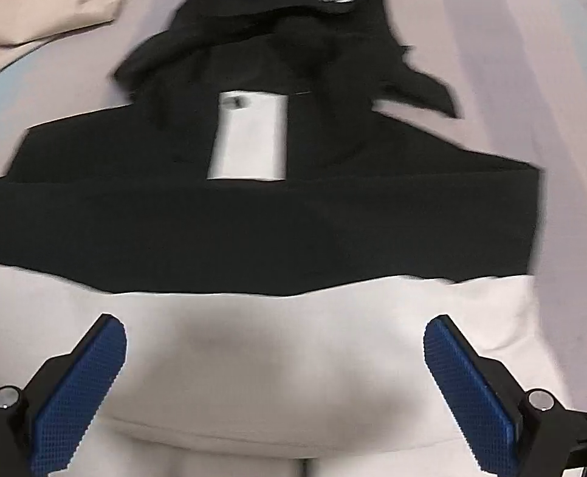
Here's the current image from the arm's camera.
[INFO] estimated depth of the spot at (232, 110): 31.9 centimeters.
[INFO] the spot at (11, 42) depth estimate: 35.1 centimeters.
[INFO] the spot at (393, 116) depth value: 36.6 centimeters.
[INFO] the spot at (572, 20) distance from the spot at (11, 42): 103.2 centimeters.
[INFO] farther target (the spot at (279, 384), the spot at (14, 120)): The spot at (14, 120).
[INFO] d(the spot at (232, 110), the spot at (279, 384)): 23.2 centimeters.
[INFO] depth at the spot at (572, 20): 53.0 centimeters.
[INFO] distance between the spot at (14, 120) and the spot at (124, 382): 32.0 centimeters.
